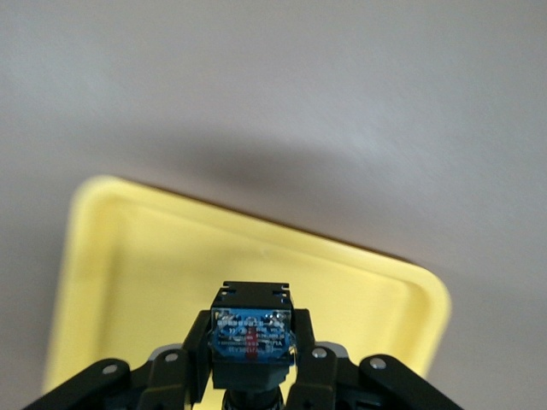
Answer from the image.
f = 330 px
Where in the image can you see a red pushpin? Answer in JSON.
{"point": null}
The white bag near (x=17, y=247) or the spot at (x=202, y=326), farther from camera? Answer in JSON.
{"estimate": null}
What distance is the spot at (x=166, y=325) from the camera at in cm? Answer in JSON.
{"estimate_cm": 32.8}
